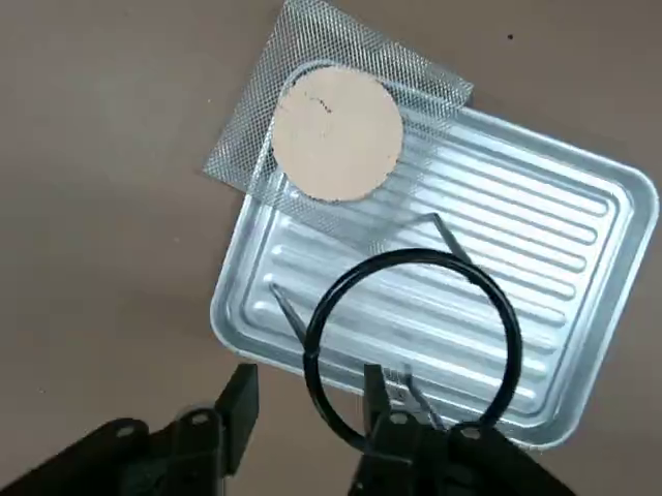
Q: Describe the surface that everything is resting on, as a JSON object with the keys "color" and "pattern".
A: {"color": "brown", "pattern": "plain"}
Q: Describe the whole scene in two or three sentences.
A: A ridged metal tray lies at an angle on a plain brown surface, with a piece of wire mesh bearing a pale round patch overlapping its upper left corner. A black ring with metal prongs attached is over the lower part of the tray. The dark gripper's jaws reach in from the bottom edge, next to the ring.
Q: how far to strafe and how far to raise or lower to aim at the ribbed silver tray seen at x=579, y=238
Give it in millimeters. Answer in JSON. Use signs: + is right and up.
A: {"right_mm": 174, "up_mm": 46}
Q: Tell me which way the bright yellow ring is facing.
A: The ring in view is black rather than yellow, and its open circle faces the camera.
